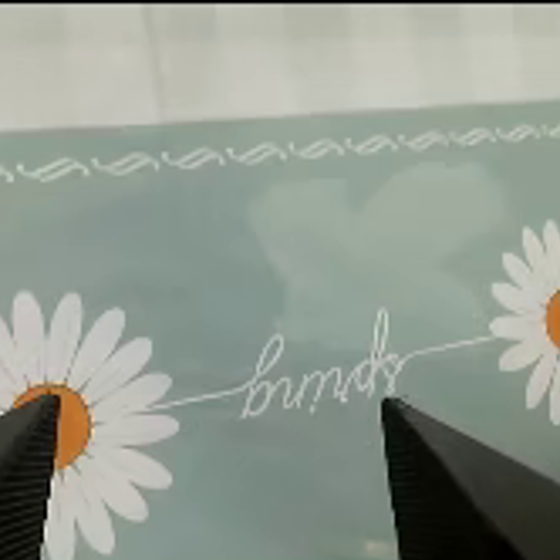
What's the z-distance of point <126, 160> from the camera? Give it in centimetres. around 38.5 cm
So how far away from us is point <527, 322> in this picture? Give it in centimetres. around 48.7 cm
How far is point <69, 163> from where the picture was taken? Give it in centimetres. around 37.3 cm
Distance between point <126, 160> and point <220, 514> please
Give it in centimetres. around 17.6 cm
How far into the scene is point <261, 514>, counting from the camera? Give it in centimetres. around 39.7 cm
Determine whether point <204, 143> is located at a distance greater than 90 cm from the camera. no
